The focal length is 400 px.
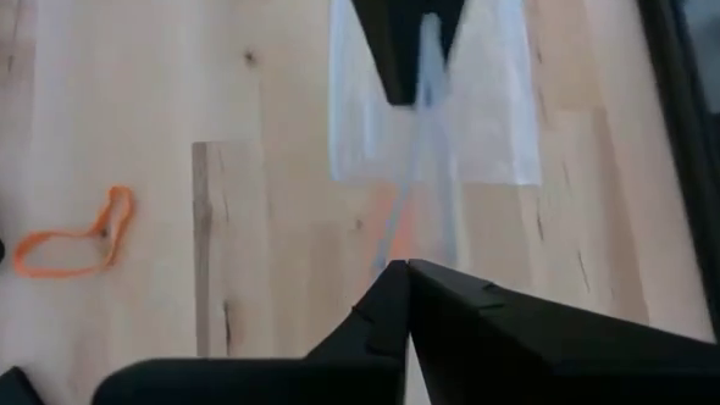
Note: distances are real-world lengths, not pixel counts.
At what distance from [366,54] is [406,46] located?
20.8 centimetres

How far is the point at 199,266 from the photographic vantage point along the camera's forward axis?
0.236m

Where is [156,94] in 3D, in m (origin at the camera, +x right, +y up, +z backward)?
(-0.128, 0.068, -0.252)

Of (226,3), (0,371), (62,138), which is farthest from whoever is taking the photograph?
(226,3)

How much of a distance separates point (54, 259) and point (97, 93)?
0.336 feet

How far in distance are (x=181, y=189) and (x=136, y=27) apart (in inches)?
4.44

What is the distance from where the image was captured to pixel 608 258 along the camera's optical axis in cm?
28.1

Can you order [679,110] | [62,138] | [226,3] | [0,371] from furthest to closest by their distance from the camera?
[679,110], [226,3], [62,138], [0,371]

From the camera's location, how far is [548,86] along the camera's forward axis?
0.986 feet

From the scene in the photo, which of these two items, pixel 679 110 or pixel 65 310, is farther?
pixel 679 110

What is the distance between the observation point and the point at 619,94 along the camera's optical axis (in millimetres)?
310

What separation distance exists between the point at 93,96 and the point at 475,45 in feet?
0.860

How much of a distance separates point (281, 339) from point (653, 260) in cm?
27.4

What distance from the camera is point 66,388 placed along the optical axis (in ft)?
0.700

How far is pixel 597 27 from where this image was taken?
319 millimetres

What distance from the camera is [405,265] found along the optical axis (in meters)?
0.100

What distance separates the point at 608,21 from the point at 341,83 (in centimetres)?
23.5

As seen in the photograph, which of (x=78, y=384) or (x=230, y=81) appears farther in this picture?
(x=230, y=81)

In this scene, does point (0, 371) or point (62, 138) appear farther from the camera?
point (62, 138)

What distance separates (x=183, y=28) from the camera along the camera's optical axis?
0.263 m

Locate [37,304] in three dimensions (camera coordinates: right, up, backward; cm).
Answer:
(-17.8, -5.6, -21.9)

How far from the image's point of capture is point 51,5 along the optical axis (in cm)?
25.2

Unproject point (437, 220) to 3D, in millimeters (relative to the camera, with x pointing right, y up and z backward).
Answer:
(52, -12, -265)
